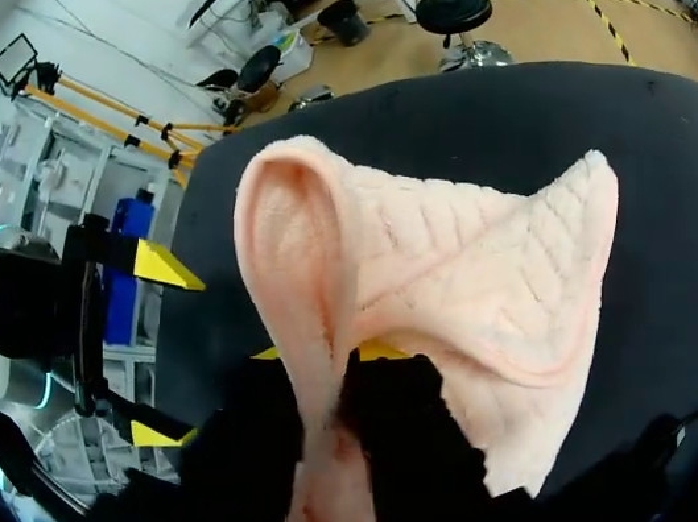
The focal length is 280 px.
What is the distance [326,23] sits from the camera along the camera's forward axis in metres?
1.19

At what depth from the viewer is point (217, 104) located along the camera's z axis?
1.80m

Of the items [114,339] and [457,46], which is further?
[114,339]

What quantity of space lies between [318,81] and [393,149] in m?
1.61

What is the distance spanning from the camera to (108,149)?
114.5cm

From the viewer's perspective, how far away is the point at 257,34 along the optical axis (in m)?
1.67

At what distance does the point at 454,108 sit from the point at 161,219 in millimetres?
1809

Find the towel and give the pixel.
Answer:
(459,278)

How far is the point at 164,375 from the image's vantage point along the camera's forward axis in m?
0.40

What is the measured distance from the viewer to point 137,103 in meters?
1.33

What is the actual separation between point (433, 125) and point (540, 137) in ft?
0.30

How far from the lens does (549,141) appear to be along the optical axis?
0.15m

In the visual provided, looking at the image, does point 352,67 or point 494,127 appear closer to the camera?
point 494,127

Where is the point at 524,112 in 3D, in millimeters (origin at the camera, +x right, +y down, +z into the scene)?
(139, -111, 162)

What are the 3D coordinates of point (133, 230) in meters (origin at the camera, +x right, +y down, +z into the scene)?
(-1.209, -0.148, 1.218)

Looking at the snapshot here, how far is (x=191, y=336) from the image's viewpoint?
353 millimetres

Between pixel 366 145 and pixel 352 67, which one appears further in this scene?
pixel 352 67

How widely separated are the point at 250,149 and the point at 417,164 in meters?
0.25
